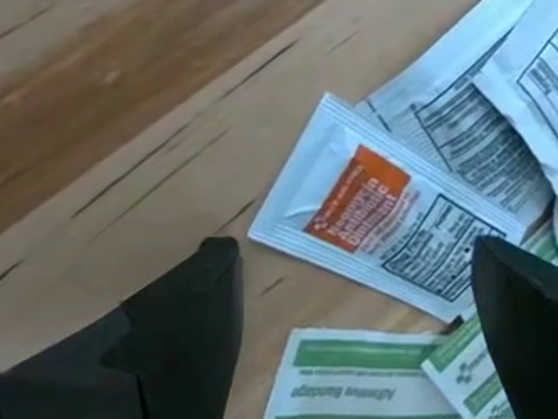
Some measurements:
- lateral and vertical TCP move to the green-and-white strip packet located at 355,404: 0 cm to the left; 4 cm down.
